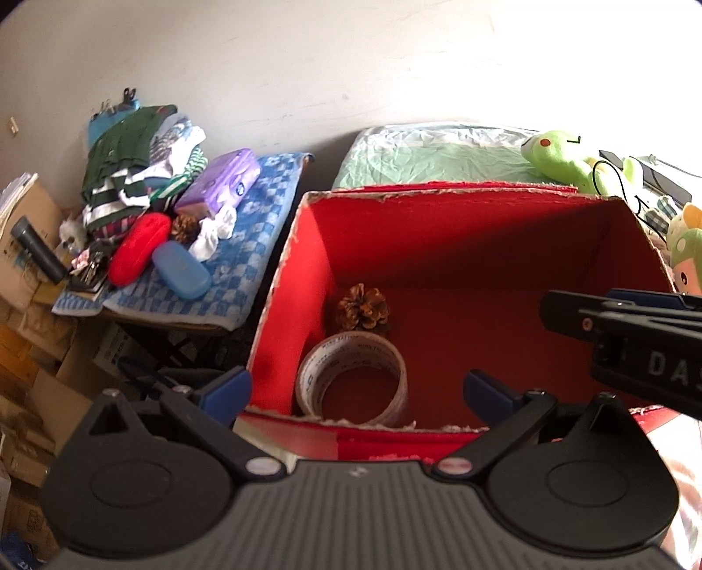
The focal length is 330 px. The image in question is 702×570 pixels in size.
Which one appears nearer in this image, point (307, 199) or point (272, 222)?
point (307, 199)

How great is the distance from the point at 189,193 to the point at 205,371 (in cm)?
52.2

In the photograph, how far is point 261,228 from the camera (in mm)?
504

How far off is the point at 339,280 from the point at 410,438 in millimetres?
244

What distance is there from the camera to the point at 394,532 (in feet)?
0.139

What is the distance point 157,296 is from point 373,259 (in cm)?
35.7

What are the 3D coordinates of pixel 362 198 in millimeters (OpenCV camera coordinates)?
(1, -80, 273)

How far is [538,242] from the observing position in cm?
28.2

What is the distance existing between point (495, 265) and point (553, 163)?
24.4cm

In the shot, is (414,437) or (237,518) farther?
(414,437)

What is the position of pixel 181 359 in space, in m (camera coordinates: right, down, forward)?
(-0.639, 0.240, 1.021)

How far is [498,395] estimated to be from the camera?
0.101m

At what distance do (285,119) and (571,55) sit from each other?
2.108ft

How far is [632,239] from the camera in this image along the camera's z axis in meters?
0.212

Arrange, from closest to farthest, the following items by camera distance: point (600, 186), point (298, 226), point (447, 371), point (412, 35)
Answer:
point (298, 226), point (447, 371), point (600, 186), point (412, 35)

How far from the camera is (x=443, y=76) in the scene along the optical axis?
0.530m

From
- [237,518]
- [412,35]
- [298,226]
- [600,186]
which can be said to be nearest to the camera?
[237,518]

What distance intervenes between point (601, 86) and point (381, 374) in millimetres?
704

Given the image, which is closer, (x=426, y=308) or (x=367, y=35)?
(x=426, y=308)

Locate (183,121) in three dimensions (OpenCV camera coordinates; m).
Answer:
(-0.395, -0.379, 0.576)

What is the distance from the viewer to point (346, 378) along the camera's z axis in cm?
30.6

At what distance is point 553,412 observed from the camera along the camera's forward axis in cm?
8.0

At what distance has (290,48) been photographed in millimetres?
524
